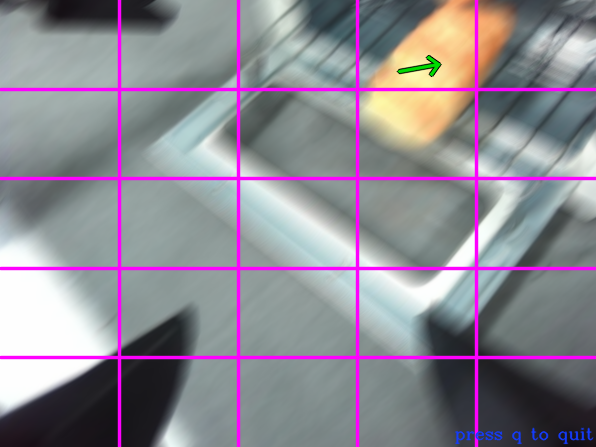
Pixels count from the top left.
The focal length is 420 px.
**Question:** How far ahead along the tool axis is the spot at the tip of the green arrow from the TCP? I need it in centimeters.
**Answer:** Estimated 16.4 centimetres.

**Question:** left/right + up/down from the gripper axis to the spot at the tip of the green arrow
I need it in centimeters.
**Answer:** Adjust 7.9 centimetres right and 6.9 centimetres up.

